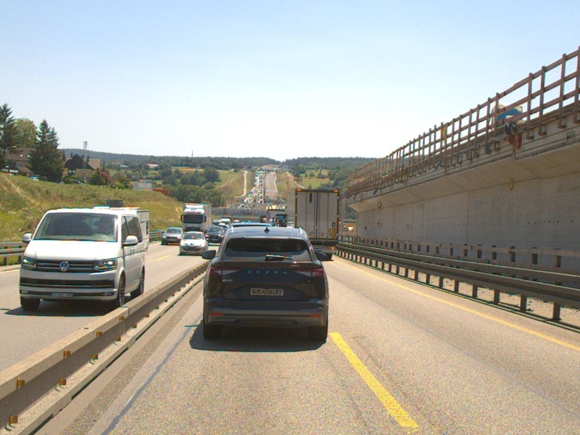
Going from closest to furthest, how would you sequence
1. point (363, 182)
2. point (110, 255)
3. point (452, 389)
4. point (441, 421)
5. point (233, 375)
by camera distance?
1. point (441, 421)
2. point (452, 389)
3. point (233, 375)
4. point (110, 255)
5. point (363, 182)

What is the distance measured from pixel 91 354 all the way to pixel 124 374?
46 cm

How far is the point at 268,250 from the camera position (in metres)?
10.9

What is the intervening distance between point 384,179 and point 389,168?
1.65 metres

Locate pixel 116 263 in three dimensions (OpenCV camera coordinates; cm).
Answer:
(-343, 87, 1598)

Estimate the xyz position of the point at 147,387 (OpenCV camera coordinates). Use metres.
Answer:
(-1.39, 1.58, 7.89)

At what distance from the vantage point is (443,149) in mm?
37791

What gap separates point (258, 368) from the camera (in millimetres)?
9273

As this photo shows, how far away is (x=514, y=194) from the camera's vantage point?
3093cm

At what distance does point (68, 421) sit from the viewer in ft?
22.1

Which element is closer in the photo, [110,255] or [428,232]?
[110,255]

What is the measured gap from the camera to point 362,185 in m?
65.2

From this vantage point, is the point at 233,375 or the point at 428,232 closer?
the point at 233,375

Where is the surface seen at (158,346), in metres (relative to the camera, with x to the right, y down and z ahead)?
(-1.80, 1.67, 11.04)

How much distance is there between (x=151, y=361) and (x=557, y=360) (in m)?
5.06

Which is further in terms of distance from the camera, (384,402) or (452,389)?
(452,389)

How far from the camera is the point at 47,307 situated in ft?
53.0

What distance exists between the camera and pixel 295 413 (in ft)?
23.9

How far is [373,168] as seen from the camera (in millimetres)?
59720

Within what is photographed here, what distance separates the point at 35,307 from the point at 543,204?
17.7 metres

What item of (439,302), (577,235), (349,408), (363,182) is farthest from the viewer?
(363,182)

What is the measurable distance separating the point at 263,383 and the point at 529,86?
19.7m

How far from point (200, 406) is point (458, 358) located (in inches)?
172
